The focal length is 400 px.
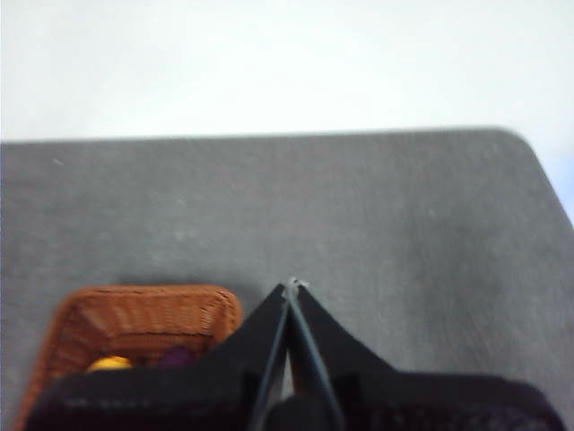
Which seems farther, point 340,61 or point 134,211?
point 134,211

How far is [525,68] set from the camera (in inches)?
21.76

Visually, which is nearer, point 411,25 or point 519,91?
point 411,25

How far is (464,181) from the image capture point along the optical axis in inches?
24.22

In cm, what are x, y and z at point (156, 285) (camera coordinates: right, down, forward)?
(-17.4, 9.0, 51.2)

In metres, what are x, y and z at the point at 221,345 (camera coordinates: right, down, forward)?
(-0.016, 0.029, 0.088)

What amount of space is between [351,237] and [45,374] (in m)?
0.38

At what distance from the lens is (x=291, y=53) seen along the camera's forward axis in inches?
21.11

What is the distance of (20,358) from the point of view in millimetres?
457

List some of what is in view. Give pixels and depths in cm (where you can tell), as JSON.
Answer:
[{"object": "purple eggplant", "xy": [178, 356], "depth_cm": 41.2}, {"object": "corn", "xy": [110, 365]}, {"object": "basket", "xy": [135, 319], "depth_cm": 45.5}]

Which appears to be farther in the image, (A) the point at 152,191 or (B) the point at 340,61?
(A) the point at 152,191

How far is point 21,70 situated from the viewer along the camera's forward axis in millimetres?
558

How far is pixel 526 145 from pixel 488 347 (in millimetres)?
366

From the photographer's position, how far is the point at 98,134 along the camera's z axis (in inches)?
25.88

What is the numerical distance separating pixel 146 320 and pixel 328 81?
392mm

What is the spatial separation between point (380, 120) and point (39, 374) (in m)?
0.54

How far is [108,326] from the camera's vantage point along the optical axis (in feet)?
1.48

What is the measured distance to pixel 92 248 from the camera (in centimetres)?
54.4
